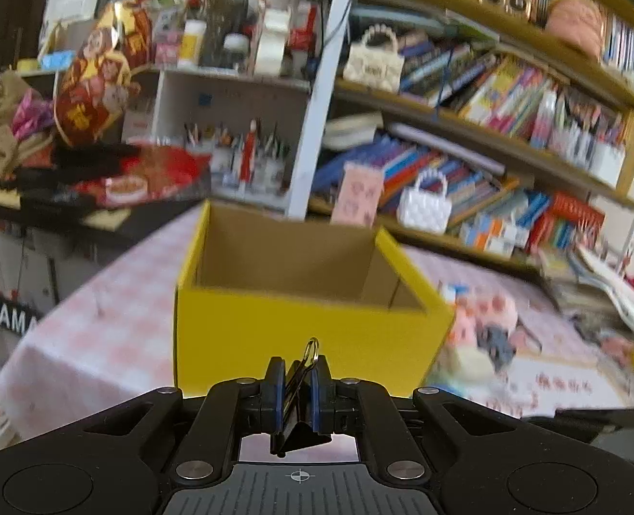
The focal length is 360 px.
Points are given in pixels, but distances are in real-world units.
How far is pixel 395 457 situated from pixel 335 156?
843 mm

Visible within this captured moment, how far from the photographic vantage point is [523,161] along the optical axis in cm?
87.9

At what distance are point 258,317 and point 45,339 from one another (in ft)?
0.807

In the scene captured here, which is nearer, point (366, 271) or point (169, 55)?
point (366, 271)

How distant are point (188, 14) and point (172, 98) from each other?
0.285 meters

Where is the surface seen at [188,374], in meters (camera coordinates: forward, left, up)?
(0.283, 0.110, -0.099)

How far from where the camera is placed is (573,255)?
0.758 metres

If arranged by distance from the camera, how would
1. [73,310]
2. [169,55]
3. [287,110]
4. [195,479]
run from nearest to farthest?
[195,479] < [73,310] < [169,55] < [287,110]

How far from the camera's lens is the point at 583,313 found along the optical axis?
659 millimetres

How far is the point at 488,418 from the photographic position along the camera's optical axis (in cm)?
7.5

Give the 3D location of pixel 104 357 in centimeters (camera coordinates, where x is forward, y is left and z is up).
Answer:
(30.5, 21.2, -9.8)

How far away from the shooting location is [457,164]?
32.77 inches

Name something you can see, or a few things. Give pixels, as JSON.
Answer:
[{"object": "open yellow box", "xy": [300, 336]}, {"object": "black binder clip", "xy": [300, 420]}]

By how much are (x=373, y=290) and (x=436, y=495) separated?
42.6 cm

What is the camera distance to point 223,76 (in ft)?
2.554

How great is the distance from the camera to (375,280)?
0.471m

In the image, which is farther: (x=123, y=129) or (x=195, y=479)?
(x=123, y=129)

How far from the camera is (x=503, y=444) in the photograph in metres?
0.061
